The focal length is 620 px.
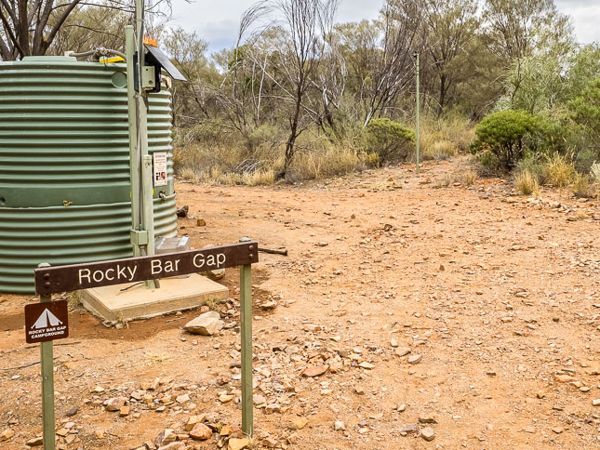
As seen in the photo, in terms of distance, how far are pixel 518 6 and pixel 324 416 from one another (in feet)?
75.7

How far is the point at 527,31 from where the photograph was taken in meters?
22.9

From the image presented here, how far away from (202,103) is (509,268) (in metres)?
14.6

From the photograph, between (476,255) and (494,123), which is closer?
(476,255)

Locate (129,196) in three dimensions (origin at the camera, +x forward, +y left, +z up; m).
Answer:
(6.01, 1.60, 0.28)

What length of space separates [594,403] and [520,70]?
12.7 m

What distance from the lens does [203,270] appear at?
10.1ft

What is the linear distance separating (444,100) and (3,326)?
19899 millimetres

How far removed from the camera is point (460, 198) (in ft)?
34.0

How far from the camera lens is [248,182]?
14.3 m

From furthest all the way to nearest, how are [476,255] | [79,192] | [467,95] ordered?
[467,95] > [476,255] > [79,192]

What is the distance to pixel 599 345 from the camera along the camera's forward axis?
4312mm

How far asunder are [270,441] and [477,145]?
10.2m

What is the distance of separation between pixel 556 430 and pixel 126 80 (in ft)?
14.2

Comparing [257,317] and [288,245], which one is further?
[288,245]

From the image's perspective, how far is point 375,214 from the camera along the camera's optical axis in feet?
31.4

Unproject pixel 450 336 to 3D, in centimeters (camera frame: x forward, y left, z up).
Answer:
(462, -113, -83)

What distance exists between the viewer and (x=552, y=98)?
45.8 ft

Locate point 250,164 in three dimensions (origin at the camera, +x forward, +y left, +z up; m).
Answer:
(15.63, 1.23, 1.54)

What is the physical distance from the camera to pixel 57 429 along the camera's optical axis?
3.48 meters

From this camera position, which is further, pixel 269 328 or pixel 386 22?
pixel 386 22

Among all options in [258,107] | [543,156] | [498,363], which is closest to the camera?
[498,363]

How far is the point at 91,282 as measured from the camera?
2.77 m
